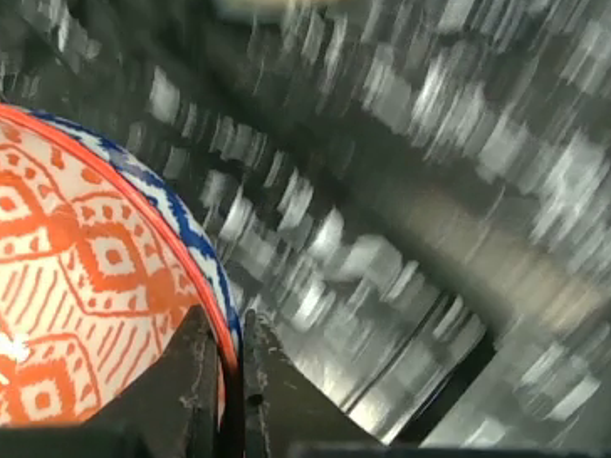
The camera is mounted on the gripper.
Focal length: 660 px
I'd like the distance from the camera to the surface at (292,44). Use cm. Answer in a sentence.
Looking through the camera, the surface at (292,44) is about 48.5 centimetres away.
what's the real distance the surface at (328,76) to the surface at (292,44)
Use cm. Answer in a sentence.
A string stretched from the surface at (328,76) to the surface at (292,44) would measure 3.6 centimetres.
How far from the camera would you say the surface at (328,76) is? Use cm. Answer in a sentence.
The surface at (328,76) lies at roughly 48.0 centimetres from the camera.
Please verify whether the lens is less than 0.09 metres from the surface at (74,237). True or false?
false
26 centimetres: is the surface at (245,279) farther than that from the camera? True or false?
true
